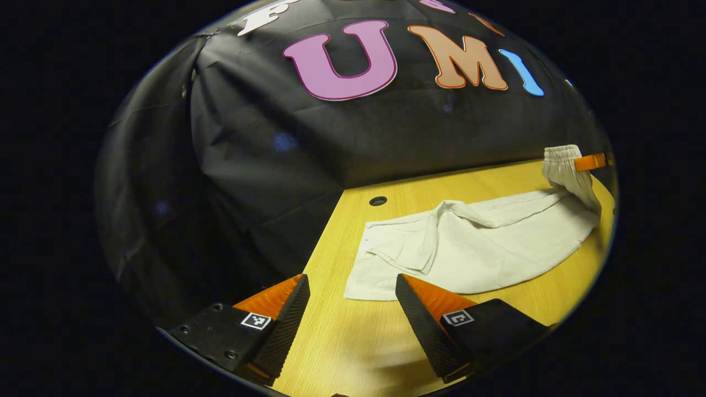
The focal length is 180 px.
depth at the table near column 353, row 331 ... 7 in.
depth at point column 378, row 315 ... 7 in.
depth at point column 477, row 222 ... 11 in.
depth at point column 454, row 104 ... 15 in.
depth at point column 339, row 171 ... 22 in.
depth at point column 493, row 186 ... 15 in.
